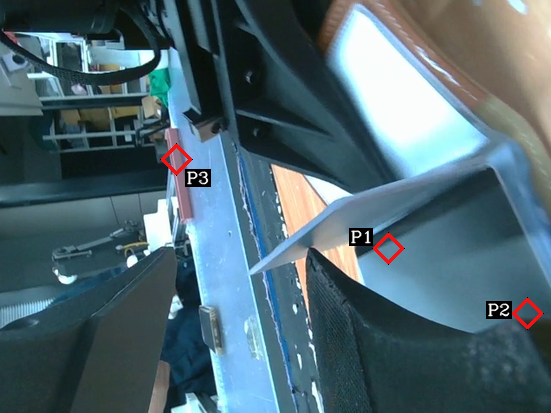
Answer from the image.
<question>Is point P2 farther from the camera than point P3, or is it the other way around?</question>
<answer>point P3</answer>
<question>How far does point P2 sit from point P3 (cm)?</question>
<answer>approximately 73.6 cm</answer>
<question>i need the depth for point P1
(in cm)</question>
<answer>approximately 15.9 cm</answer>
